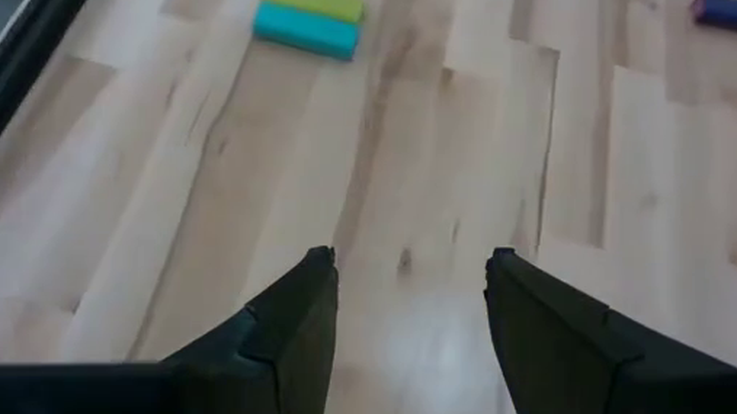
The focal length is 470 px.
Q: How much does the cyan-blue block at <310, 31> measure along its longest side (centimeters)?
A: I'd guess 7.5 cm.
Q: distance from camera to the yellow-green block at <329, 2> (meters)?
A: About 0.353 m.
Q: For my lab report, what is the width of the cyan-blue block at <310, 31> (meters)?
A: Best guess: 0.027 m.
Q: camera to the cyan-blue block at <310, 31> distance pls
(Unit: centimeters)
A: I'd estimate 34.1 cm.
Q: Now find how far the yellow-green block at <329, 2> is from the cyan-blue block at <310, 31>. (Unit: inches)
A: It comes to 1.2 in.
